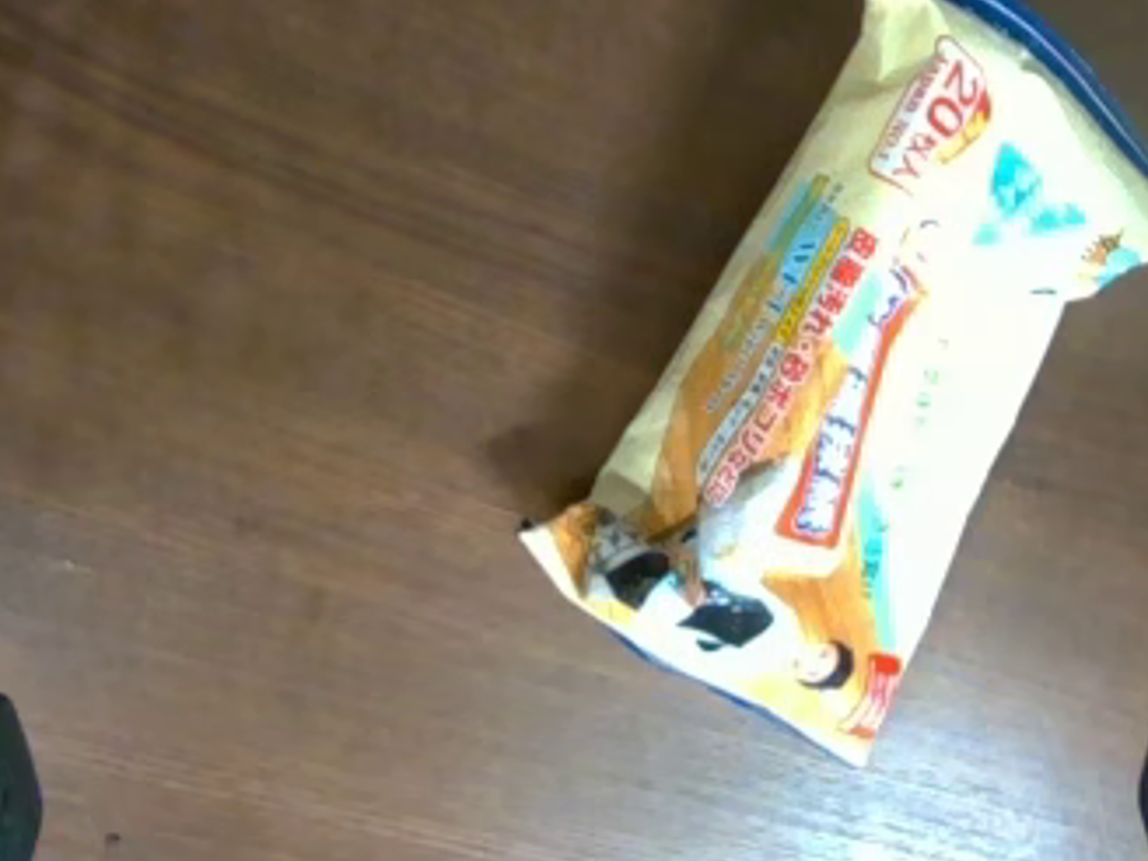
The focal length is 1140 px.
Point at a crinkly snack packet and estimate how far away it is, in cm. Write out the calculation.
Location: (876, 351)
Endpoints: (676, 670), (1070, 46)
Span in pixels = √((1070 − 676)² + (670 − 46)²) = 738 px
Real span ≈ 20.0 cm
Depth = focal length × real span / span in pixels = 1140 × 20.0 / 738 = 30.9 cm
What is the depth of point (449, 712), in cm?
34.9
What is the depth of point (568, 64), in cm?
32.4
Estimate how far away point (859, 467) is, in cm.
32.2
